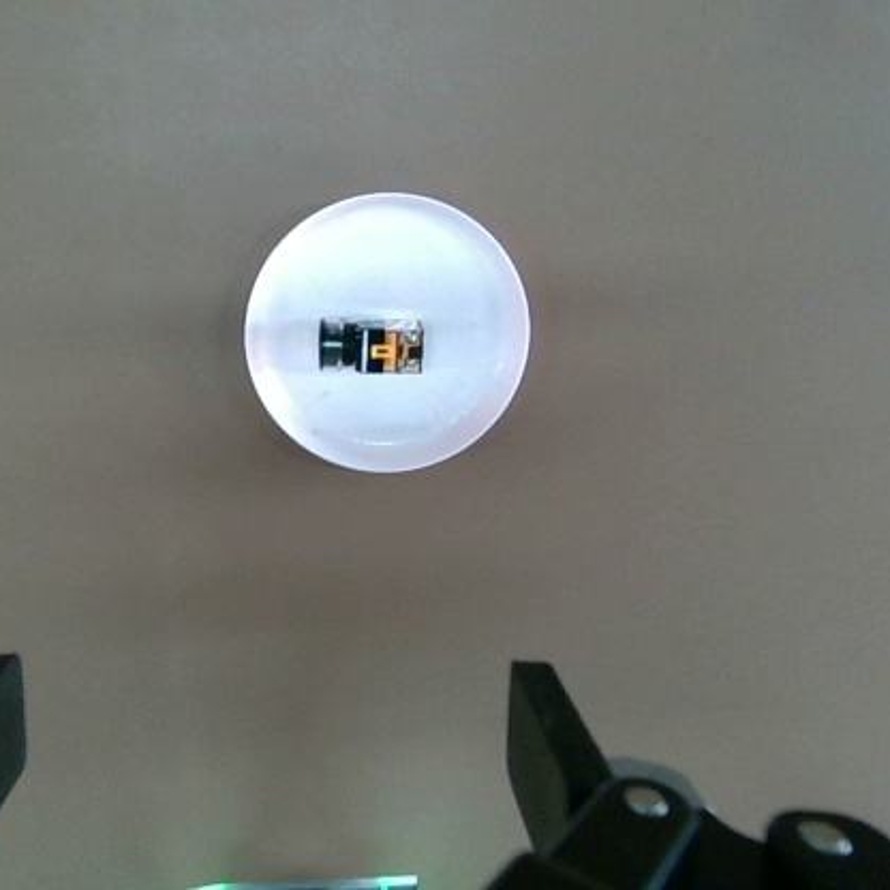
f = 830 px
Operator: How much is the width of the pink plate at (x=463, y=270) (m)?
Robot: approximately 0.187 m
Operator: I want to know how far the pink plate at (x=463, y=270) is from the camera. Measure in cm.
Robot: approximately 54.4 cm
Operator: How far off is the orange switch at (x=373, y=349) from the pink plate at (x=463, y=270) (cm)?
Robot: approximately 8.1 cm
